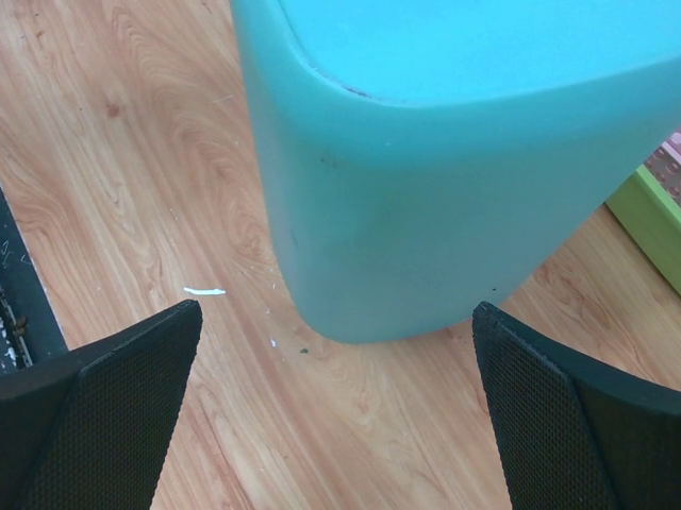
Query: What's the camera's distance to the spot at pixel column 503, row 63 in cm? Digits only.
Result: 13.9
Query: What's the camera's distance to the spot at pixel column 83, row 21 in cm? Digits only.
Result: 48.0
Query: What's the range from the camera to the spot at pixel column 554, row 116 in cm? Digits only.
Result: 14.1
